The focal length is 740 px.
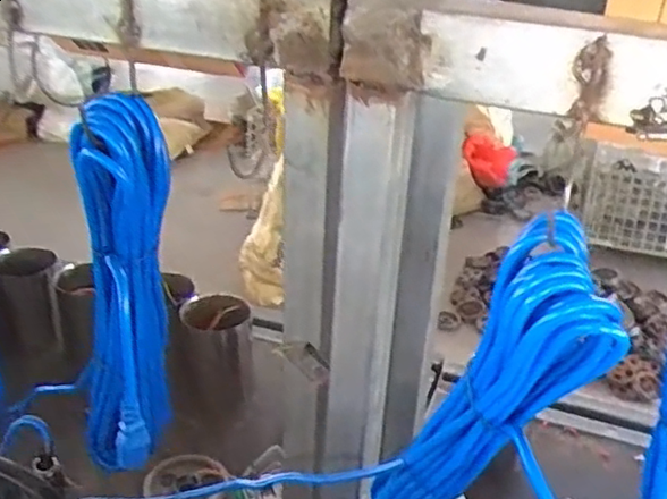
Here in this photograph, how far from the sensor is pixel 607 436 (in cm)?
127.9

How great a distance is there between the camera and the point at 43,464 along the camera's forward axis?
0.679 m

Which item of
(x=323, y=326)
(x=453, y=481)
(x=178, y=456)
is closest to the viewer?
(x=453, y=481)

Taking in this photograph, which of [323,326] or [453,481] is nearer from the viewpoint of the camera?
[453,481]

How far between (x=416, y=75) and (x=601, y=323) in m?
0.195

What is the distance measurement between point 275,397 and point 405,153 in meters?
0.926

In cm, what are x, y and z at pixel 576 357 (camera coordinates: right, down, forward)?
(14.8, 6.6, 45.0)

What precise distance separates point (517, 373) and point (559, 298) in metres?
0.064

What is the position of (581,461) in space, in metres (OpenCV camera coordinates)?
(0.421, 0.359, 1.258)

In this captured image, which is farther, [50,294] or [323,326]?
[50,294]

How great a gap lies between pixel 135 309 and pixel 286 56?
0.816 feet

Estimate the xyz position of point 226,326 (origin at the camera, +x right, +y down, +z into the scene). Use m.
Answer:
(-0.190, 0.136, 1.318)

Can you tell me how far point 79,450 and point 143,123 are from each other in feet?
2.280

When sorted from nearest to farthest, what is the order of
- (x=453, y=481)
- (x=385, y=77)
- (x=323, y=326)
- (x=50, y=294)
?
(x=385, y=77), (x=453, y=481), (x=323, y=326), (x=50, y=294)

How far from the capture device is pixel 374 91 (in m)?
0.512

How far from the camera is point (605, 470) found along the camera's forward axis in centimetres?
124.4

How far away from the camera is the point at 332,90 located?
0.529 metres

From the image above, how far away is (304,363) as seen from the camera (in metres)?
0.651

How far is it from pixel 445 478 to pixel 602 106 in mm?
292

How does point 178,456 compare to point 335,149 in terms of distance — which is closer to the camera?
point 335,149

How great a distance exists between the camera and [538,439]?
51.42 inches

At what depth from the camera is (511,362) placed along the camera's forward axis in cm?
46.6

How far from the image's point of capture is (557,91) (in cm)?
46.3
